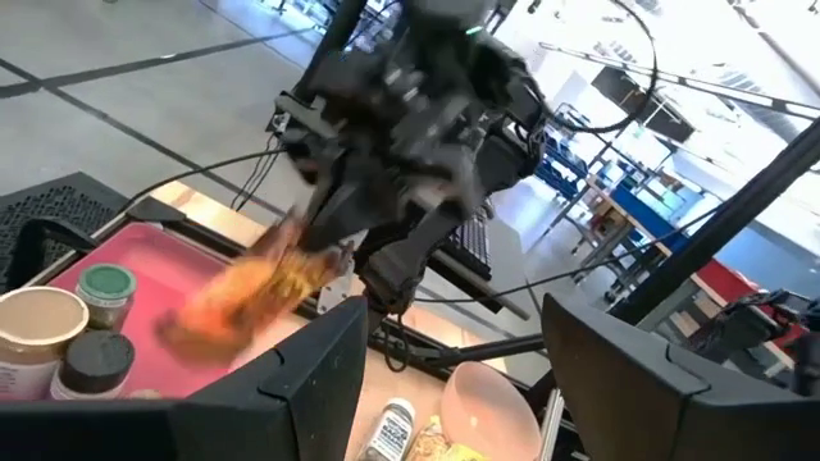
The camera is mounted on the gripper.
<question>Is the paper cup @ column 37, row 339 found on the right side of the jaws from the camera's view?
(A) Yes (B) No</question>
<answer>(B)</answer>
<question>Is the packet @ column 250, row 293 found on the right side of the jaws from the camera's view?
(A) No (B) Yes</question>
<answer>(A)</answer>
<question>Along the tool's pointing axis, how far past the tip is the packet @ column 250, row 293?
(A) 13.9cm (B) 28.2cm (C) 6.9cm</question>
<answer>(A)</answer>
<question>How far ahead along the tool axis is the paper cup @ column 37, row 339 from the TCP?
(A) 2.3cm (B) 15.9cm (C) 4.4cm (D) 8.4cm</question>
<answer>(B)</answer>
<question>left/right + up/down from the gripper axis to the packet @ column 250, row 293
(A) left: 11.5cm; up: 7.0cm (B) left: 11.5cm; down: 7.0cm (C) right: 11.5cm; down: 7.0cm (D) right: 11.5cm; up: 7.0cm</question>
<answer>(B)</answer>
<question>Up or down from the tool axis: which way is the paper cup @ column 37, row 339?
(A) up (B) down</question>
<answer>(B)</answer>
